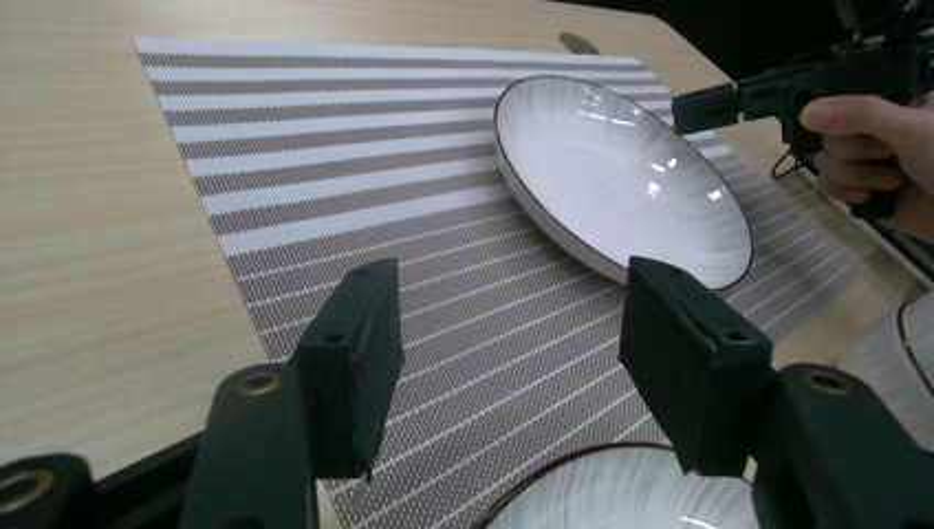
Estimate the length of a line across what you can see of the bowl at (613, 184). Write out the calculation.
Physical span: about 17.5 cm
Edge pixels: (502, 94), (734, 284)
Apparent span = sqrt((734 - 502)^2 + (284 - 94)^2) = 300 px
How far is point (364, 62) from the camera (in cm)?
31.2
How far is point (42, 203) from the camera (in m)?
0.177
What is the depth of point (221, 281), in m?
0.186
